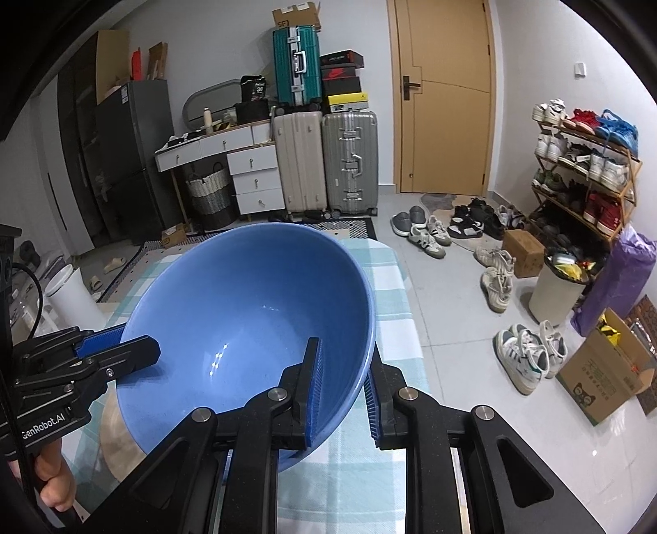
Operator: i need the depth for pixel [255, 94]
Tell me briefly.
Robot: It's about 134cm away.
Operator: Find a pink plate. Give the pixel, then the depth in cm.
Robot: There isn't a pink plate in this view.
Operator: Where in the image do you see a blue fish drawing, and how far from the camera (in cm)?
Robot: There isn't a blue fish drawing in this view.
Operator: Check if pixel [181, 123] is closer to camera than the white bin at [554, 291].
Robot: no
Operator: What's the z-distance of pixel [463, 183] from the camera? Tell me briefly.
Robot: It's 227cm away.
